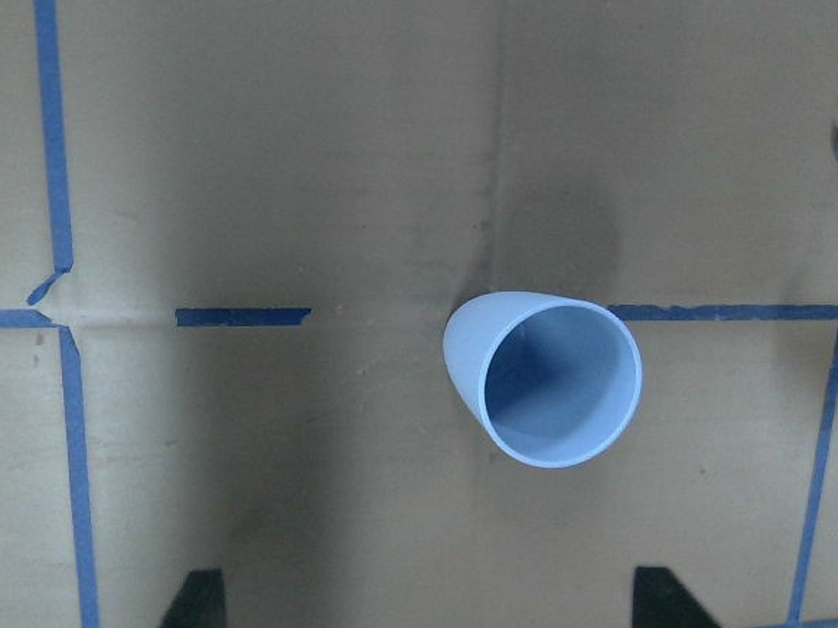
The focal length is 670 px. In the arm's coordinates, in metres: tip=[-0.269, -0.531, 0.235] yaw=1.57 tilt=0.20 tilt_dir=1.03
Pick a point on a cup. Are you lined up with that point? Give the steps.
Cup: at (544, 367)
Where the gripper would land: (333, 352)
Gap right in the picture: about 0.120 m
Gap up in the picture: about -0.009 m
Picture right, in the arm's axes = (cos(yaw), sin(yaw)) = (cos(1.57), sin(1.57)) = (0.001, 1.000)
Picture up, in the arm's axes = (-sin(yaw), cos(yaw)) = (-1.000, 0.001)
Move = gap right * picture right + gap up * picture up = 0.120 * (0.001, 1.000) + (-0.009) * (-1.000, 0.001) = (0.009, 0.120) m
Target = tip + move = (-0.269, -0.531) + (0.009, 0.120) = (-0.260, -0.411) m
Distance to move = sqrt(0.009^2 + 0.120^2) = 0.120 m
Lined up (within 0.02 m)? 0.120 >= 0.02, so no
